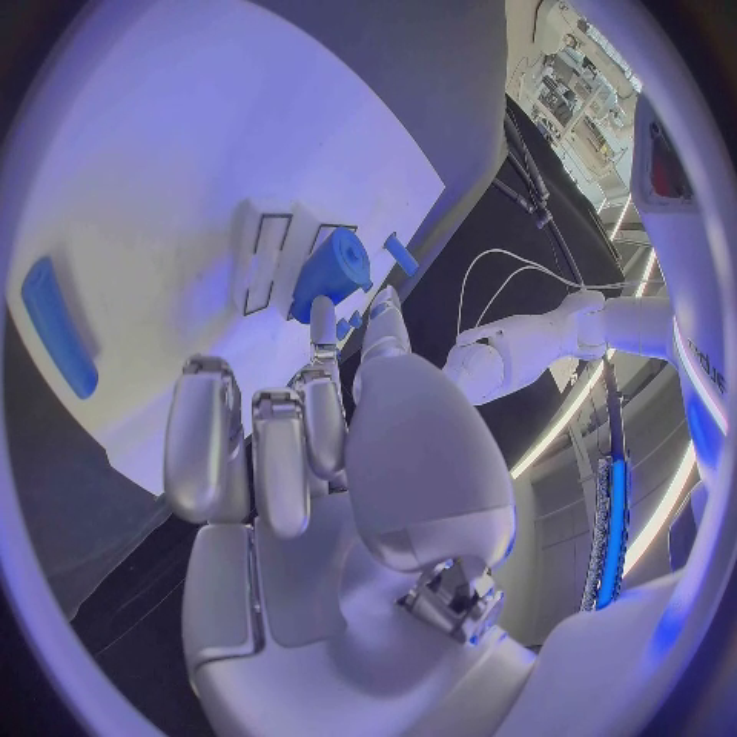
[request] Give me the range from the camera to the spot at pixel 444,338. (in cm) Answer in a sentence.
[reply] The depth of the spot at pixel 444,338 is 76.9 cm.
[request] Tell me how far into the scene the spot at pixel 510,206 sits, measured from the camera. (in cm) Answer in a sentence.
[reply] In this image, the depth of the spot at pixel 510,206 is roughly 48.2 cm.
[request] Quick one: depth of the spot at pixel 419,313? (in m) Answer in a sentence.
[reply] The range from the camera to the spot at pixel 419,313 is 0.768 m.
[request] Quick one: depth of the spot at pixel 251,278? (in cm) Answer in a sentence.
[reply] The distance from the camera to the spot at pixel 251,278 is 9.8 cm.
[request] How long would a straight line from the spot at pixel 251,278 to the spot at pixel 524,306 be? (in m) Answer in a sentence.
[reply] The spot at pixel 524,306 lies at a distance from the spot at pixel 251,278 of about 0.817 m.
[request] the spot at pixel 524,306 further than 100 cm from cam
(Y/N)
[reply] N.
